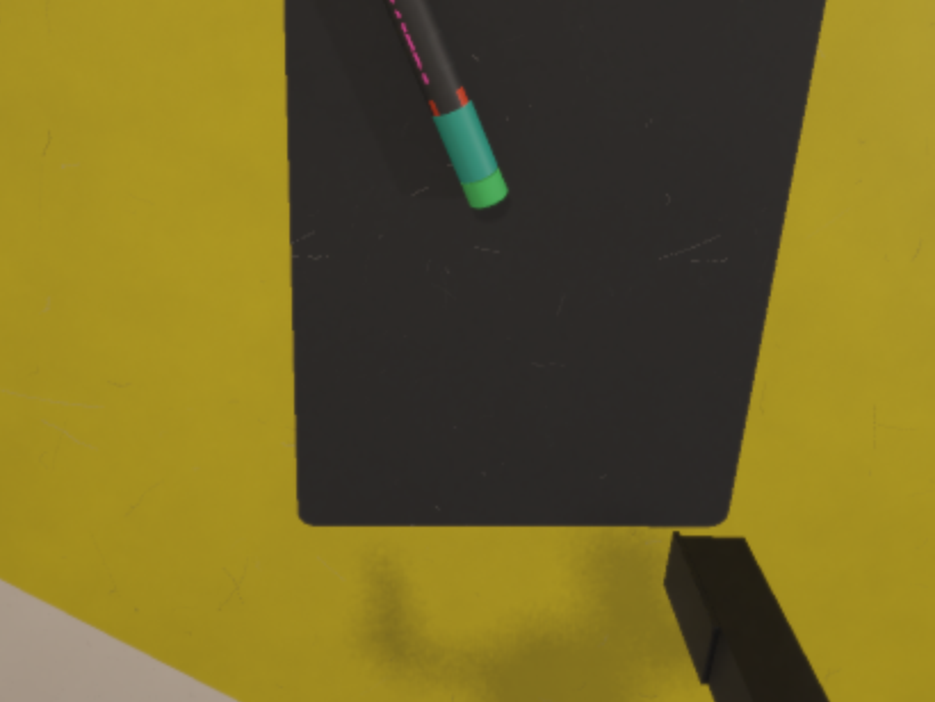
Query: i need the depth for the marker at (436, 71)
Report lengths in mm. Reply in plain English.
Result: 330 mm, roughly.
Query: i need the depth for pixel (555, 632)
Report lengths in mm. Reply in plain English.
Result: 451 mm, roughly.
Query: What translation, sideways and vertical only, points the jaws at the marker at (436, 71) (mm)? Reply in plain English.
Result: Slide 31 mm to the right and 12 mm up.
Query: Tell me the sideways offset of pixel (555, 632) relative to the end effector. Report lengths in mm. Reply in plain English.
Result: Close to 95 mm to the right.
